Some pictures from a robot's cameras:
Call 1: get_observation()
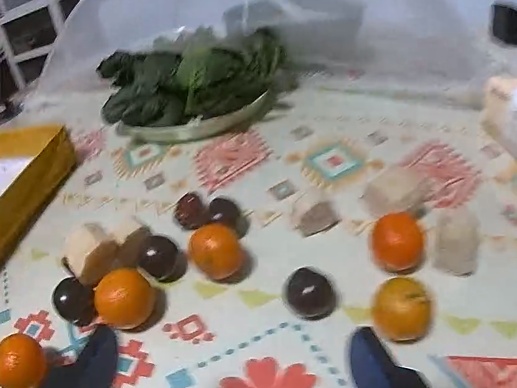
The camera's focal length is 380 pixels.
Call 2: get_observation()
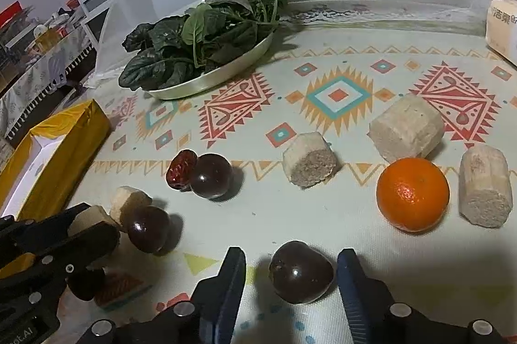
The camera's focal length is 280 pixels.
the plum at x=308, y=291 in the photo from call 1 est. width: 1.2 inches
